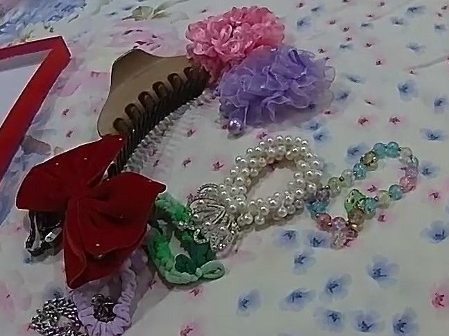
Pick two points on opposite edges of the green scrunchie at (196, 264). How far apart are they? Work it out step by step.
Physical size ≈ 3.3 cm
Edges: (150, 260), (196, 231)
Size in the image = √((196 − 150)² + (260 − 231)²) = 54 px
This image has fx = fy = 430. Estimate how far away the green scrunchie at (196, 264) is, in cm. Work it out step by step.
Depth = focal length × physical size ÷ size in the image = 430 × 3.3 ÷ 54 = 26.3 cm
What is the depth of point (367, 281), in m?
0.20
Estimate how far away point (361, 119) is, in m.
0.27
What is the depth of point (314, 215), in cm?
23.5
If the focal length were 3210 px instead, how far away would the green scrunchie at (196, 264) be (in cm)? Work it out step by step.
Depth = focal length × physical size ÷ size in the image = 3210 × 3.3 ÷ 54 = 196.2 cm
